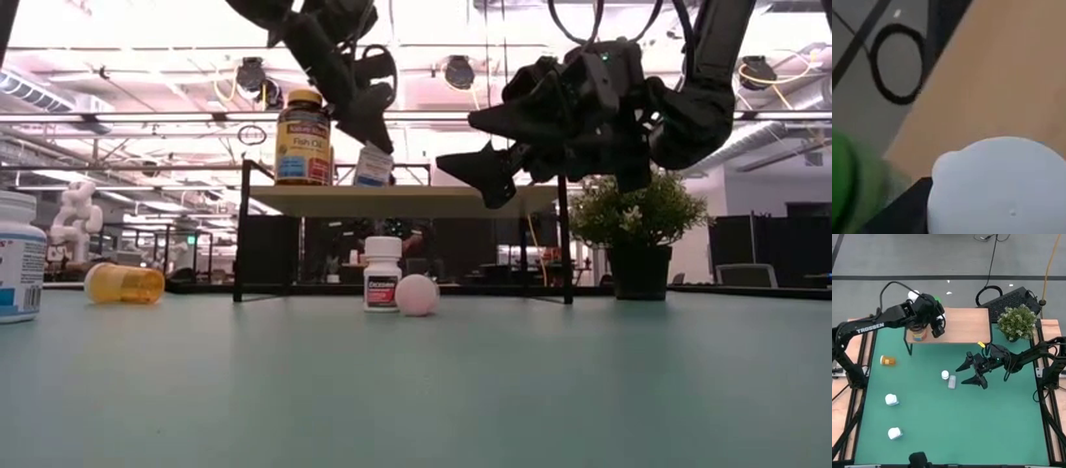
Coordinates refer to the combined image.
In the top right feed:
The camera's distance to the white cap at <1010, 224> comes out to 0.08 m.
The camera's distance to pixel <972, 94> comes out to 0.21 m.
The camera's distance to pixel <1001, 179> comes out to 0.09 m.
The camera's distance to pixel <1015, 214> comes out to 0.08 m.
The camera's distance to pixel <837, 233> comes out to 0.11 m.
The camera's distance to pixel <848, 66> comes out to 1.72 m.
In this image, the depth of pixel <1024, 209> is roughly 0.08 m.
